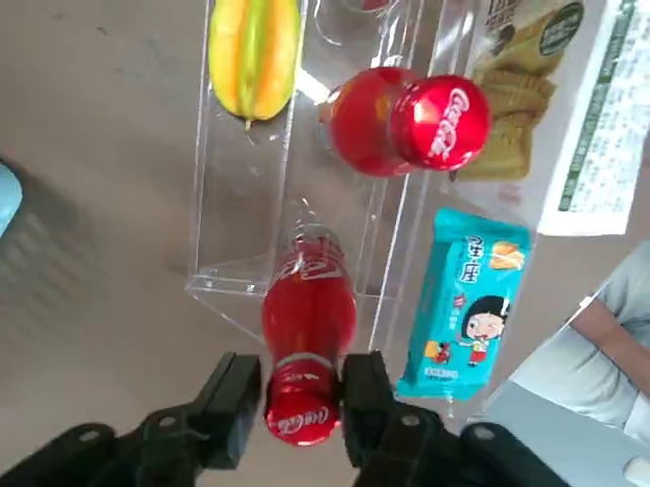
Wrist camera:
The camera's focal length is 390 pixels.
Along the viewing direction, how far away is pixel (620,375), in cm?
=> 76.6 cm from the camera.
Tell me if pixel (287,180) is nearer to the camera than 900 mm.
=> yes
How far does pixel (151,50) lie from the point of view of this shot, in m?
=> The depth is 0.329 m.
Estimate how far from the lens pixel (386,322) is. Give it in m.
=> I'd say 0.422 m.
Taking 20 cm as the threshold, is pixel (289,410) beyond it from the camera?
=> no
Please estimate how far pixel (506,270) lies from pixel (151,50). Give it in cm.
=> Somewhere around 32.6 cm.
